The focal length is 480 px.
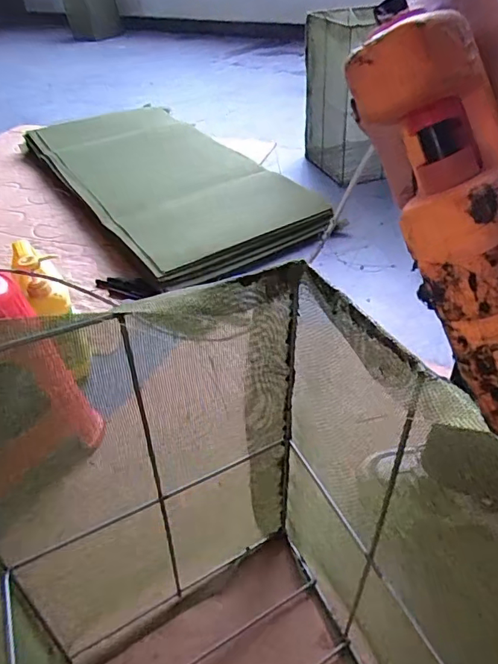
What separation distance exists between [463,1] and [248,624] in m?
0.59

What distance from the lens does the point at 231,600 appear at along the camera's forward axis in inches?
22.60

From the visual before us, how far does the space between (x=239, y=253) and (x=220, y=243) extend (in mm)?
47

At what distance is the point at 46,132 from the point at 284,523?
1.55 meters

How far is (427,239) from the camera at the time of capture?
16.0cm

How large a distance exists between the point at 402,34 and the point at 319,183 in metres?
1.40

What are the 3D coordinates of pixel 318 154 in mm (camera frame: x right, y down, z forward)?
(224, -571, 1512)

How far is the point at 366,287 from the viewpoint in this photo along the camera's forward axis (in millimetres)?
1001

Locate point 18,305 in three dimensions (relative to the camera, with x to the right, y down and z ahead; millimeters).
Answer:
(-284, -34, 608)

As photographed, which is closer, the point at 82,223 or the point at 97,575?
the point at 97,575

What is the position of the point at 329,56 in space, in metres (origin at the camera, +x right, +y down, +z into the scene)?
(0.211, -0.724, 1.213)

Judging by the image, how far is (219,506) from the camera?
2.017ft

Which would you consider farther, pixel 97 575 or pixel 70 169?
pixel 70 169

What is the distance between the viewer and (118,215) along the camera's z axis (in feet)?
3.80

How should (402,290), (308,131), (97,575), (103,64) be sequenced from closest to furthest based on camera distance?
(97,575), (402,290), (308,131), (103,64)

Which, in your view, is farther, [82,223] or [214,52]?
[214,52]

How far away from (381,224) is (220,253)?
42.4 centimetres

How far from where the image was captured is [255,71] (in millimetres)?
2299

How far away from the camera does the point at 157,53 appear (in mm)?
2476

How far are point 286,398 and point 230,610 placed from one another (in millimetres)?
281

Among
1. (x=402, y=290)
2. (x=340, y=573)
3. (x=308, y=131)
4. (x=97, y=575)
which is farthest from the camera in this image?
(x=308, y=131)

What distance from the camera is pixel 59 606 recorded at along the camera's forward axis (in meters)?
0.55

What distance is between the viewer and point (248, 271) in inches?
42.22
